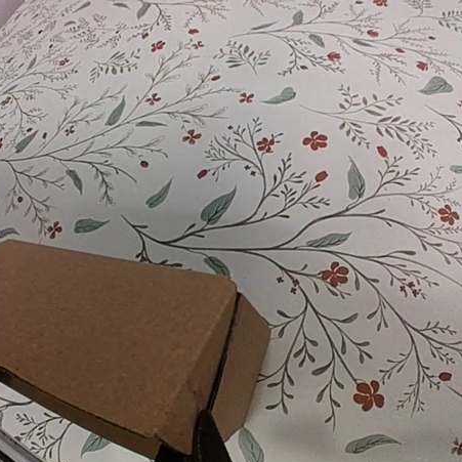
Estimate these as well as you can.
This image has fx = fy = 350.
distance from fingertips to the box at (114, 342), in inches? 1.4 in
